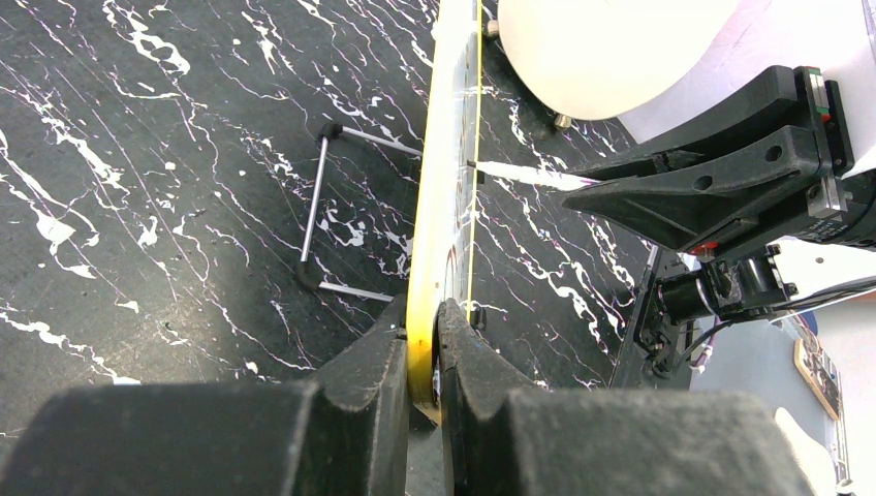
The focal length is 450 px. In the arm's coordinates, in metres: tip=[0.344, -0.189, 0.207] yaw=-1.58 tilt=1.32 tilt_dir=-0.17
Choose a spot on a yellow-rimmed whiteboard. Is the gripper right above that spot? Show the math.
Yellow-rimmed whiteboard: pixel (448, 185)
Going straight down, the gripper lands at: (263, 372)
Error right in the picture: about -0.012 m (measured parallel to the ground, though from here the point appears right of the landing spot)
Error up in the picture: about 0.026 m
Picture right, in the arm's axes = (cos(yaw), sin(yaw)) = (cos(-1.58), sin(-1.58)) = (-0.009, -1.000)
Picture up, in the arm's axes = (-sin(yaw), cos(yaw)) = (1.000, -0.009)
Move = error right * picture right + error up * picture up = -0.012 * (-0.009, -1.000) + 0.026 * (1.000, -0.009) = (0.026, 0.012) m
Target = tip + move = (0.344, -0.189) + (0.026, 0.012) = (0.370, -0.177) m
Length of the move = sqrt(0.026^2 + 0.012^2) = 0.029 m
Lined up (within 0.02 m)? 0.029 >= 0.02, so no
